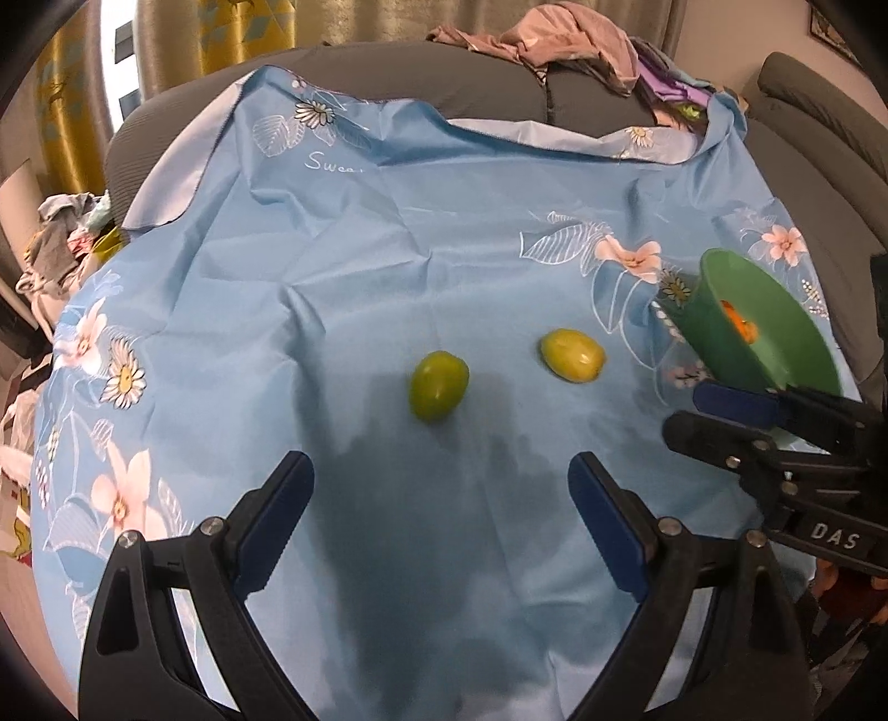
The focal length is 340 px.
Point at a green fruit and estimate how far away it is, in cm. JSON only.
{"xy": [438, 386], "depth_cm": 18.9}
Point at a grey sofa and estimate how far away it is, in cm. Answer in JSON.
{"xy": [499, 89], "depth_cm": 41.7}
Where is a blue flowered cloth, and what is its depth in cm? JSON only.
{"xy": [388, 221], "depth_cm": 28.2}
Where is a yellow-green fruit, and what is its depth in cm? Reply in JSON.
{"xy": [573, 353], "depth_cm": 21.1}
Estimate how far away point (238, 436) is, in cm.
17.6
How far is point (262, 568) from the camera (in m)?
0.066
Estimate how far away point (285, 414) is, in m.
0.168
